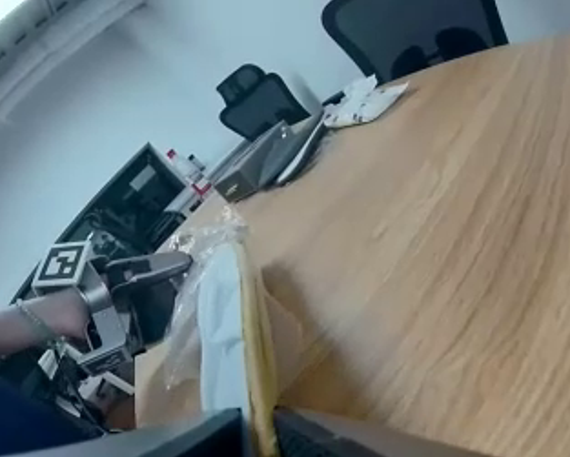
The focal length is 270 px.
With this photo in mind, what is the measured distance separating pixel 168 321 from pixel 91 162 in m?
2.878

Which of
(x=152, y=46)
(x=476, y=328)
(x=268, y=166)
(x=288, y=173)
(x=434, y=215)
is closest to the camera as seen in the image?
(x=476, y=328)

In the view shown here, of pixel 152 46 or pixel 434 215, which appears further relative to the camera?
pixel 152 46

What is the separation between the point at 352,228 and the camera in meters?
0.281

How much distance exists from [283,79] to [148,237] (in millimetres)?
2046

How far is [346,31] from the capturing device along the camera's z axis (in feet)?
2.823

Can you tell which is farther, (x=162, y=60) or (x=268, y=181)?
(x=162, y=60)

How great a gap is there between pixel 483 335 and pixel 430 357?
0.101ft

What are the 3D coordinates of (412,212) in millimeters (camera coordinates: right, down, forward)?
(114, -17, 240)

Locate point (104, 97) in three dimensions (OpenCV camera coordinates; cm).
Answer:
(-177.1, -140.2, 239.9)

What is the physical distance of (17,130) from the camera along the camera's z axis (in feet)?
6.596

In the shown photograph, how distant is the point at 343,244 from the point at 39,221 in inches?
125.89

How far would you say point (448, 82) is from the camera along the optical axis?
1.361ft

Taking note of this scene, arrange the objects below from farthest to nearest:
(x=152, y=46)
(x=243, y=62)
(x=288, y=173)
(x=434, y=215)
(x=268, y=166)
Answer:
1. (x=152, y=46)
2. (x=243, y=62)
3. (x=268, y=166)
4. (x=288, y=173)
5. (x=434, y=215)

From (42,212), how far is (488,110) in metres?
3.299

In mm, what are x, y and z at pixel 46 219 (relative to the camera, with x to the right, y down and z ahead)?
(-2407, -186, 2247)

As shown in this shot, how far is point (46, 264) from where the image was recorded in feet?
0.847

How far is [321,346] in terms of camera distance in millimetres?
188

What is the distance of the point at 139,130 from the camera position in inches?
102.66

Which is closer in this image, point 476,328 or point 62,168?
point 476,328

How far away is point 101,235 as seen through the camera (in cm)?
254.1

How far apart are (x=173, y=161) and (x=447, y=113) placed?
0.866 metres

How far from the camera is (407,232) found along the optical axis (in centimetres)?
22.6
